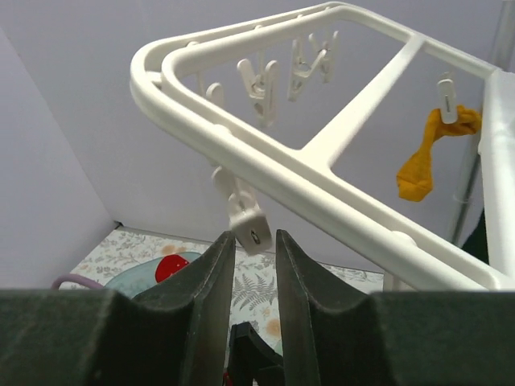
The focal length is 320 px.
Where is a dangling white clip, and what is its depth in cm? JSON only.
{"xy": [248, 221], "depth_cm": 13.7}
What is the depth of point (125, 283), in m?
0.69
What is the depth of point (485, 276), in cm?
10.7
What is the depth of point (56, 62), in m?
0.70
